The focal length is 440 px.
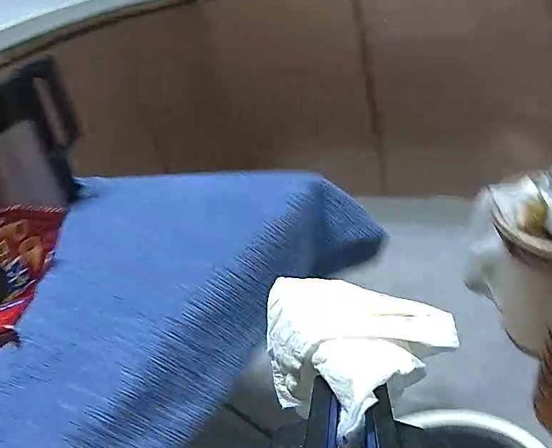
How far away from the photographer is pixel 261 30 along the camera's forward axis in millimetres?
1108

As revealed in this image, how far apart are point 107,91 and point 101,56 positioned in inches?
3.29

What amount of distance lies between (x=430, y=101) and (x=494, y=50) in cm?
20.5

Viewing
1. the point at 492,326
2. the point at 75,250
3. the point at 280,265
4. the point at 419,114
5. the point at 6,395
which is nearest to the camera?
the point at 6,395

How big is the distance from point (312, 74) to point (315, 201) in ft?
2.404

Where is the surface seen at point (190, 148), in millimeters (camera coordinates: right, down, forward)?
(-237, -207, 1185)

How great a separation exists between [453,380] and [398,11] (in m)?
0.810

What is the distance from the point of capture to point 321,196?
487 mm

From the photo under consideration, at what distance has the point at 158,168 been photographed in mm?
1099

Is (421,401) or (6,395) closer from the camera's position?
(6,395)

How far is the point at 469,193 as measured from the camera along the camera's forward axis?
3.472 feet

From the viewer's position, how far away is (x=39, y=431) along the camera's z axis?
256 millimetres

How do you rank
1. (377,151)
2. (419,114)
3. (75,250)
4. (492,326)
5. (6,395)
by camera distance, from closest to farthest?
(6,395) → (75,250) → (492,326) → (419,114) → (377,151)

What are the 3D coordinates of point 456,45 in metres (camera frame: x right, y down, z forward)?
(0.390, -0.419, 0.886)

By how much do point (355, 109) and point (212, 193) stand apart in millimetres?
685

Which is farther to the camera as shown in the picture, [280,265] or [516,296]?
[516,296]

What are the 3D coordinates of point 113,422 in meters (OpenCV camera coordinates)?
(-0.112, 0.126, 0.258)

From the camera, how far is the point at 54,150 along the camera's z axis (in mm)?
622

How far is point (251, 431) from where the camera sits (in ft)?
2.464

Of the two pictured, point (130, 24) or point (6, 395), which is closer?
point (6, 395)

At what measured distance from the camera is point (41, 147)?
1.984 feet

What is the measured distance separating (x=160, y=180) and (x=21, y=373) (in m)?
0.364

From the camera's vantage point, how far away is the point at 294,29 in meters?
1.062
